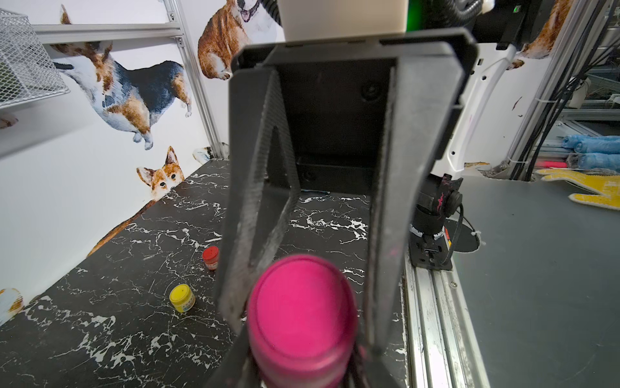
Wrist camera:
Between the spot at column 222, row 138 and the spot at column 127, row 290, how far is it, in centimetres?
61.4cm

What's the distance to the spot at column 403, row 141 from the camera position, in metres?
0.061m

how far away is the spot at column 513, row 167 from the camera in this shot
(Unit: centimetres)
65.2cm

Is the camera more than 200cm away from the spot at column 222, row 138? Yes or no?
no

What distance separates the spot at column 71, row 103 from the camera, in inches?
20.0in

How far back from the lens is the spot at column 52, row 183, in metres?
0.483m

